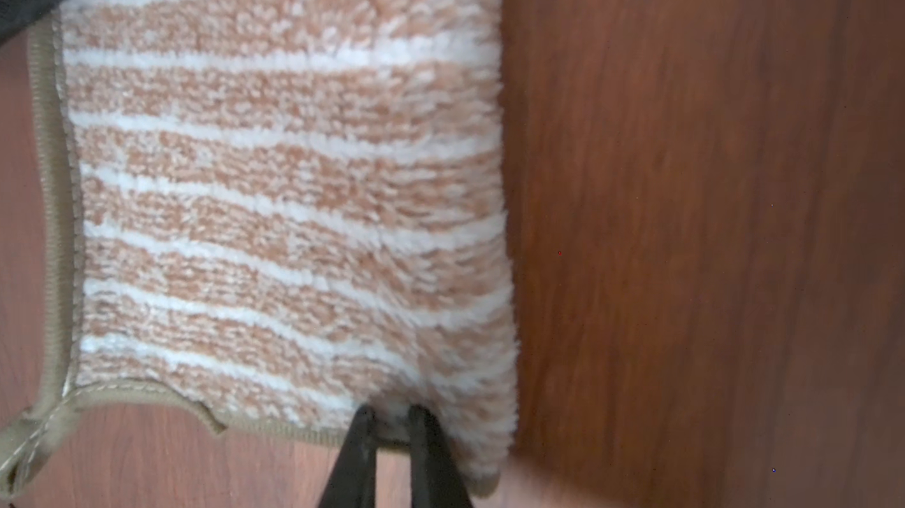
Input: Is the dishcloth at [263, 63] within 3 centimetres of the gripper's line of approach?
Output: no
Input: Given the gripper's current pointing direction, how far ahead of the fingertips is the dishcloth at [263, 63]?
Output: 0.025 metres
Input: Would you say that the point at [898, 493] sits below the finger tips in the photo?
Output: yes
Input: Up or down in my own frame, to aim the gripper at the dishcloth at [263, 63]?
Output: up
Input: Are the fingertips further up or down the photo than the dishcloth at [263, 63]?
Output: down
